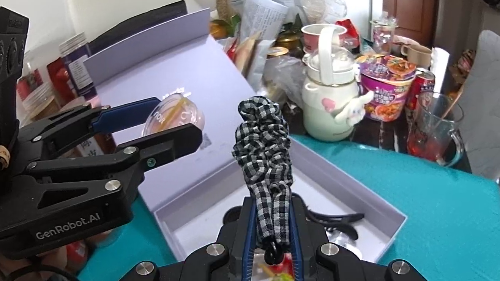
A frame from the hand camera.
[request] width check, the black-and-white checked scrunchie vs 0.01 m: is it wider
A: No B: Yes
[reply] B: Yes
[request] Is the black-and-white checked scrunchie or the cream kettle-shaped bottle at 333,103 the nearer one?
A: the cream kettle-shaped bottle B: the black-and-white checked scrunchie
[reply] B: the black-and-white checked scrunchie
